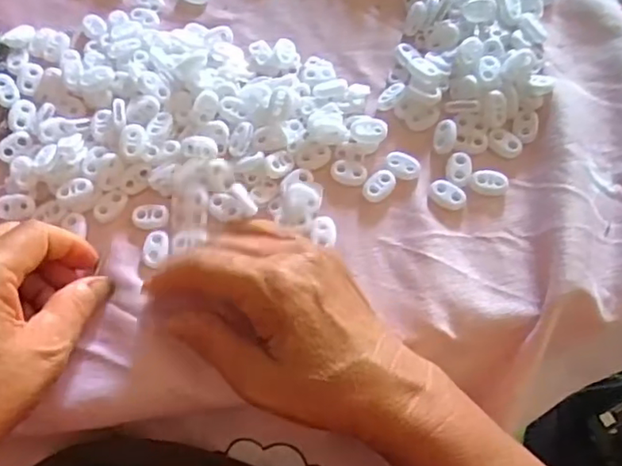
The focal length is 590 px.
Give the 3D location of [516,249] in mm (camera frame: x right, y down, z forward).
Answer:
(119, 9, 344)

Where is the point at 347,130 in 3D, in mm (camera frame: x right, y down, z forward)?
(23, -63, 367)

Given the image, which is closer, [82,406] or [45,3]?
[82,406]

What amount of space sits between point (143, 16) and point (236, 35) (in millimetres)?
66

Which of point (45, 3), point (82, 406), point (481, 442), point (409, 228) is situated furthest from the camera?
point (45, 3)

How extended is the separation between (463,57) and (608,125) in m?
0.099

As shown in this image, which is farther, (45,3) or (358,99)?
(45,3)

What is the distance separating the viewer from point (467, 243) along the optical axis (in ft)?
1.135

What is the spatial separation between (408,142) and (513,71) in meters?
0.077

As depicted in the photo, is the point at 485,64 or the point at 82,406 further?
the point at 485,64

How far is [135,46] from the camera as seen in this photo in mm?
391

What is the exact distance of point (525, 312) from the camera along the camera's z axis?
326mm

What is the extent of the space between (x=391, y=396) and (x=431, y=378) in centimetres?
2.8

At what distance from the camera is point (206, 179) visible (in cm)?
35.6

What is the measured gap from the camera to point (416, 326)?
12.97 inches

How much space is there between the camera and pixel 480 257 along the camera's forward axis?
343 mm

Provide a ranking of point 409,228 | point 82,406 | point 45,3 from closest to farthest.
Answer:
point 82,406 → point 409,228 → point 45,3

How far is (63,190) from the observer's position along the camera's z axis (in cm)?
35.3

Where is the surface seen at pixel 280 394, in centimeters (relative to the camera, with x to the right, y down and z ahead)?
(-1.4, 7.3, 27.1)

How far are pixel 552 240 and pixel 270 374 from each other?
6.94 inches

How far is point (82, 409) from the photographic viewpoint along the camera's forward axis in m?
0.317

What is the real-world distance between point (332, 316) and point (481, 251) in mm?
116

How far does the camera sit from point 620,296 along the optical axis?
1.081ft
